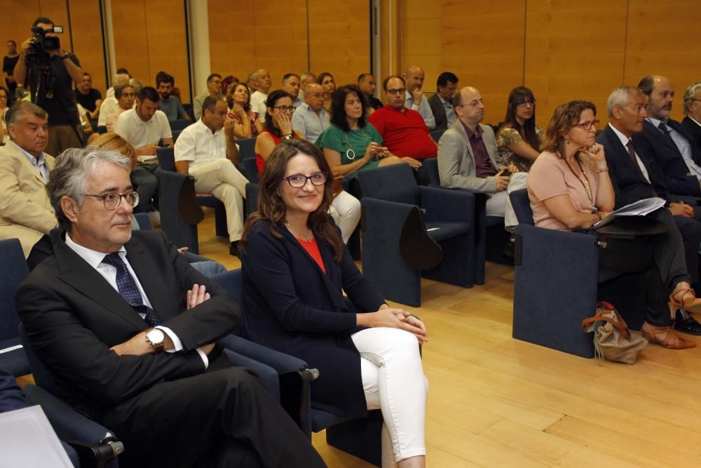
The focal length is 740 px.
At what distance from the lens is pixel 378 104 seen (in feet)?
29.2

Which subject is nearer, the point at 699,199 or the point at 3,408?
the point at 3,408

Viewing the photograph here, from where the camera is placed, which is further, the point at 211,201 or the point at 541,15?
the point at 541,15

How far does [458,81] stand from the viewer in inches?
374

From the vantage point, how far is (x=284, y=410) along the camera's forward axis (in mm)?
2156

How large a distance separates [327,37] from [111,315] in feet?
30.6

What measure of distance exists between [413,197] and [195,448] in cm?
330

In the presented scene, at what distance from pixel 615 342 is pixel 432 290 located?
5.06ft

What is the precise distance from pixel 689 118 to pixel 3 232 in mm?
4670

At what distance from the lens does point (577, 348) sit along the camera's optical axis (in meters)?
3.94

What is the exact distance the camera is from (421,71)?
8539 mm

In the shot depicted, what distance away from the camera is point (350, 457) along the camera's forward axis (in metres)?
2.97

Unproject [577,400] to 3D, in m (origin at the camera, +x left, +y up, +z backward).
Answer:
(-1.05, -0.77, -3.43)

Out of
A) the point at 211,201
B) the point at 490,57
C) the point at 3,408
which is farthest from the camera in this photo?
the point at 490,57

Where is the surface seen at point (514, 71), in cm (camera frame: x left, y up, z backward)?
(-199, 197, -898)

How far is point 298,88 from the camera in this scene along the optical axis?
353 inches

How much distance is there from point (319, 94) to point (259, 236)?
14.7ft

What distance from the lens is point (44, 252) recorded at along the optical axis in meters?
2.74

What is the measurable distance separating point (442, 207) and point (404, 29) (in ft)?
18.6

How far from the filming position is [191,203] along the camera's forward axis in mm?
5723

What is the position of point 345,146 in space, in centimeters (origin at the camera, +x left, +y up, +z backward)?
(4, 67, -570)

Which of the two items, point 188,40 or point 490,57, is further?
point 188,40

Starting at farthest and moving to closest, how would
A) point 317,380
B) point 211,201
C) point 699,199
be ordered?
point 211,201
point 699,199
point 317,380
